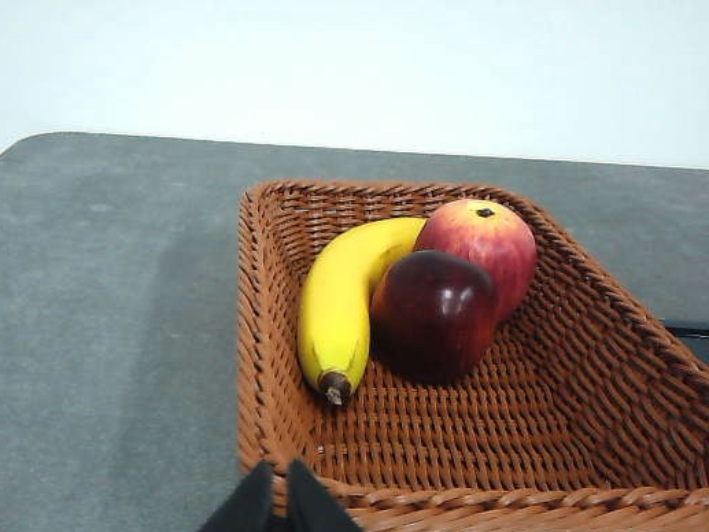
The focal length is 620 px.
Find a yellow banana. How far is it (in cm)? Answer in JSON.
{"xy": [342, 302], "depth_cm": 31.5}
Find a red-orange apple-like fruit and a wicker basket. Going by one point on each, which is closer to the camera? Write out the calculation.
Red-orange apple-like fruit: at (484, 236), depth ≈ 33.6 cm
Wicker basket: at (598, 399), depth ≈ 29.5 cm
Depths: 29.5 < 33.6
Closer: wicker basket
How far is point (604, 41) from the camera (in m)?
0.644
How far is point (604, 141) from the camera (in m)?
0.704
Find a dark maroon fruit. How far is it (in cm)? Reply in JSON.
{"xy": [435, 313], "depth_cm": 29.8}
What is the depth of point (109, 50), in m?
0.647
